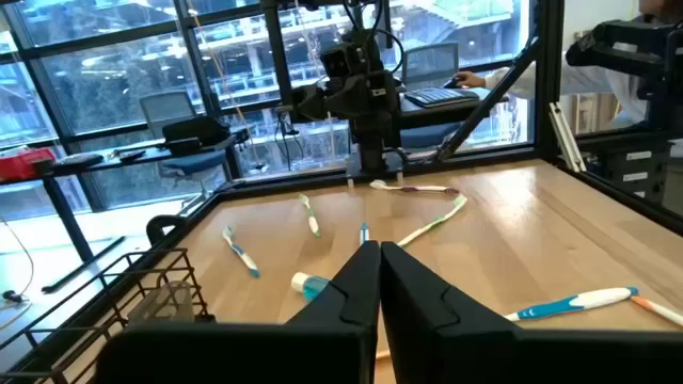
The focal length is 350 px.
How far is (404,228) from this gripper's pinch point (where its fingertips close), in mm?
434

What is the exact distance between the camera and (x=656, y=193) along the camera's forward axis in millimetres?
716

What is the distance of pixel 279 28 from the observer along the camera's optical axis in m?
1.179

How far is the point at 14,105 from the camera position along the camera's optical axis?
3479mm

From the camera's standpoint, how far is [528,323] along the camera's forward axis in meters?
0.316

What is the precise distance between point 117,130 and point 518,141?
3.900m

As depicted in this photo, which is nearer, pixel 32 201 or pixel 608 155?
pixel 608 155

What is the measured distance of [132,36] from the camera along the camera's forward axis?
324.3 centimetres

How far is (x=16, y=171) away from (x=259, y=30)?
218.3cm

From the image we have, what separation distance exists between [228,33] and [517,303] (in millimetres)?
3570

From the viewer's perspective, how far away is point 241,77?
3.380 meters

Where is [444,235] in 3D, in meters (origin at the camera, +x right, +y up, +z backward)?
(0.143, -0.057, -0.493)

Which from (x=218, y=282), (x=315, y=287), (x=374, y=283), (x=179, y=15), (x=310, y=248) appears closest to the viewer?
(x=374, y=283)

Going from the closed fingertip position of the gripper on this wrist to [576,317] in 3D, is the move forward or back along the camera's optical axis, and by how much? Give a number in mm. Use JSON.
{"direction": "forward", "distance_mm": 205}

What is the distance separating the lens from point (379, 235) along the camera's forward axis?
526 millimetres

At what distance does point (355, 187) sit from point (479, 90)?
81.8 cm

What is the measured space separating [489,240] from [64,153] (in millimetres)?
4505

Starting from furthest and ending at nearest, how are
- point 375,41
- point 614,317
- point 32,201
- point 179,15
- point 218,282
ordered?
1. point 32,201
2. point 179,15
3. point 375,41
4. point 218,282
5. point 614,317

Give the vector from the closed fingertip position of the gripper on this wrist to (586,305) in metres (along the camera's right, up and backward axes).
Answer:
(0.217, -0.084, -0.211)

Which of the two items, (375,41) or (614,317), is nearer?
(614,317)

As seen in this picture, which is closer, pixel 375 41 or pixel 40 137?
pixel 375 41

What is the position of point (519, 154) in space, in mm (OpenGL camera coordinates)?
(371, 88, -730)

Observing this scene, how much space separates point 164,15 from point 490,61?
308.1 cm

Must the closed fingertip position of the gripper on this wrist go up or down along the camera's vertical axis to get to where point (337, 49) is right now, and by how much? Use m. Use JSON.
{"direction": "up", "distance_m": 0.254}

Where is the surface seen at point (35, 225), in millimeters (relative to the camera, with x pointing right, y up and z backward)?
(-3209, -314, -3549)

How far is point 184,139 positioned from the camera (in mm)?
2105

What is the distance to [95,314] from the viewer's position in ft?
1.419
